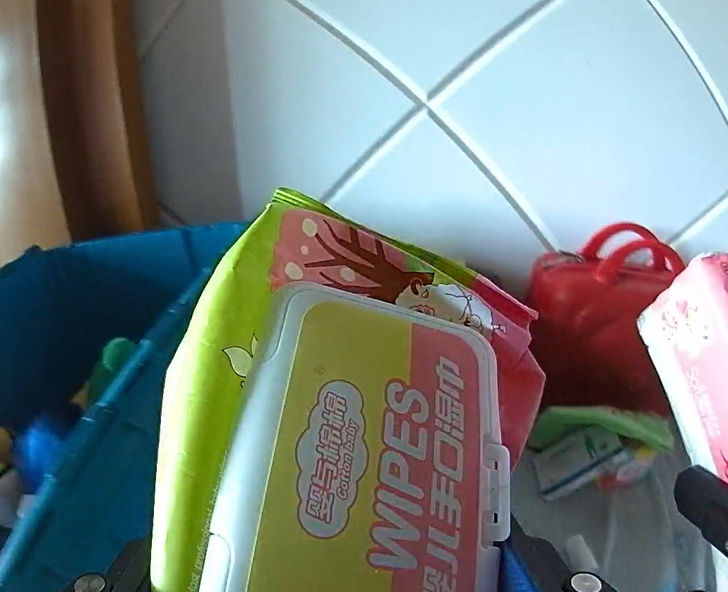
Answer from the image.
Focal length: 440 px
In this picture, how far from the camera is the red toy case at (595, 321), in meters? -> 0.505m.
Check which of the wipes pack at (348, 462) and the blue container at (94, 434) is farther from the camera. -> The blue container.
I need to know which is nearer the camera, point (349, 487) or the green cloth at (606, 419). -> Point (349, 487).
Estimate depth: point (279, 353). Report lengths in meters. -> 0.099m.
For this image, determine the depth of point (190, 156). Report lengths in meters. -> 0.647m.
